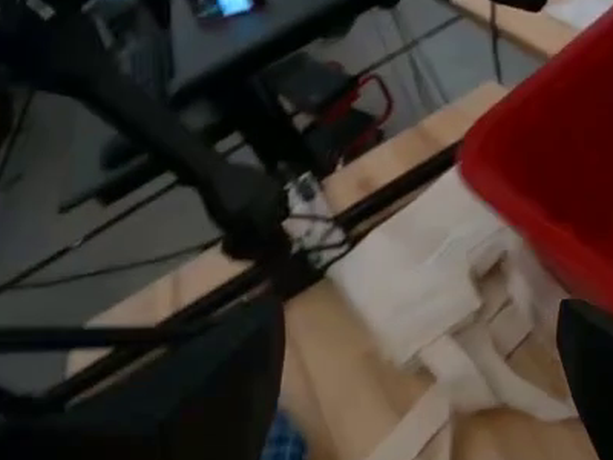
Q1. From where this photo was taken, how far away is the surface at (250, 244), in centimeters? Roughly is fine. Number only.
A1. 57

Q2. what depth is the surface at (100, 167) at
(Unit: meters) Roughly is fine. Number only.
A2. 0.98

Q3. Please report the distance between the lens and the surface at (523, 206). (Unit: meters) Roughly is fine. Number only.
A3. 0.31

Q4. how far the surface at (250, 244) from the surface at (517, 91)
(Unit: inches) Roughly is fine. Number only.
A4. 13

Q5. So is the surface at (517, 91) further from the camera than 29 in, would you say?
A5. No

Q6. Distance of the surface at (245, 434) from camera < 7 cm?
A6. No

